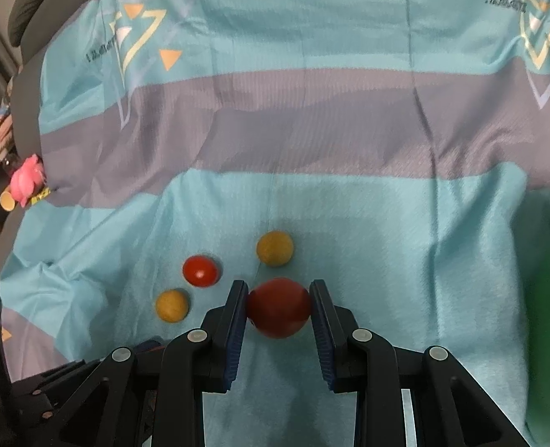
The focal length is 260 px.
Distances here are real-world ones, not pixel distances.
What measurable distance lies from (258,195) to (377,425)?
0.18m

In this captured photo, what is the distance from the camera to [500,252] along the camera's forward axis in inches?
4.28

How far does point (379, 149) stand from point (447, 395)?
0.17m

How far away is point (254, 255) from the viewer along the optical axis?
0.19 meters

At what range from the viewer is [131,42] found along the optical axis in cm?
23.9

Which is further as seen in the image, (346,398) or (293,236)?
(293,236)

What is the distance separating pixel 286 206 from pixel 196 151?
0.503 ft

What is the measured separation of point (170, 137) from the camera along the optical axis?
29.7 cm

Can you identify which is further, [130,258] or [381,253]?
[130,258]

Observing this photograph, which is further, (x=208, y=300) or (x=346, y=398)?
(x=208, y=300)

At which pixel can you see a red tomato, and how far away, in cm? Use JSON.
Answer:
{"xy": [279, 306], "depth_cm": 10.7}

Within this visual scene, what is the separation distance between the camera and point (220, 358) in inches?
2.86

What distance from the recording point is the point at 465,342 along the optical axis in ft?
0.33

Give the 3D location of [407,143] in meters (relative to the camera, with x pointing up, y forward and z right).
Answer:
(0.061, 0.173, 0.102)

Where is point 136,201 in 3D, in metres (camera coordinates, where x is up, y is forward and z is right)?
(0.025, 0.277, -0.166)

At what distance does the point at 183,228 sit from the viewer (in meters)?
0.22

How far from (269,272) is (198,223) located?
0.08 meters

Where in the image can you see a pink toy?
(27, 181)

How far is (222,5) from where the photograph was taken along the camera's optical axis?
219mm
